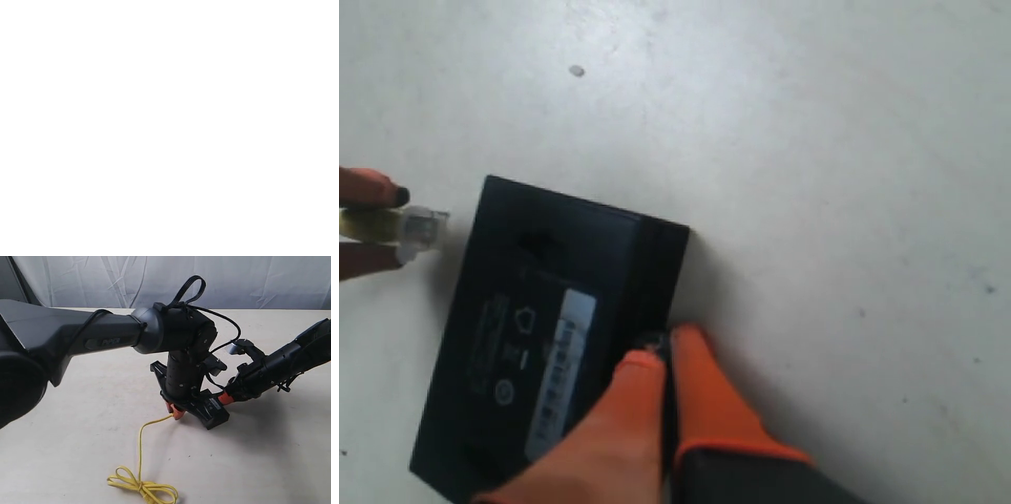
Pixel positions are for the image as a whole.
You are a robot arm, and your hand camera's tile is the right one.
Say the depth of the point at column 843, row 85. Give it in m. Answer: 0.119 metres.
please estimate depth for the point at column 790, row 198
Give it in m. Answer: Roughly 0.122 metres.
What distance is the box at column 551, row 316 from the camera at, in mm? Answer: Looks like 116 millimetres.
